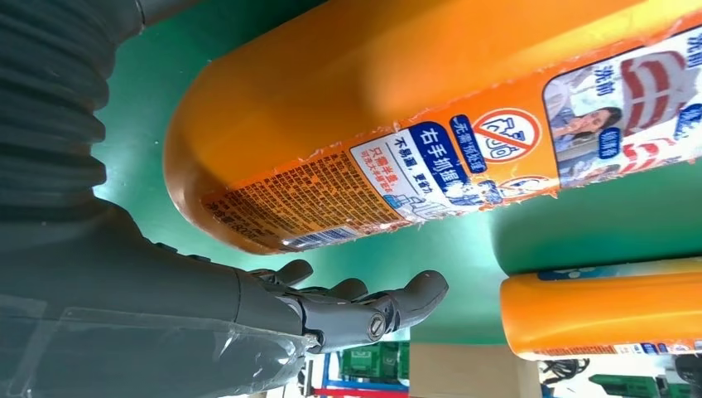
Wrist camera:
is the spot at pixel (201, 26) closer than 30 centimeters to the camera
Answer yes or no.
yes
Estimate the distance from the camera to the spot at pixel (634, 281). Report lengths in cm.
28 centimeters
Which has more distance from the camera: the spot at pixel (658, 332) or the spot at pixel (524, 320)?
the spot at pixel (524, 320)
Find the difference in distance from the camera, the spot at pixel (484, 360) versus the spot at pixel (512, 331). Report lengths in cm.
38 centimeters
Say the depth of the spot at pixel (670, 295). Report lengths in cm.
27 centimeters
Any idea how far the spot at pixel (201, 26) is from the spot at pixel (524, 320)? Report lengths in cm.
33 centimeters
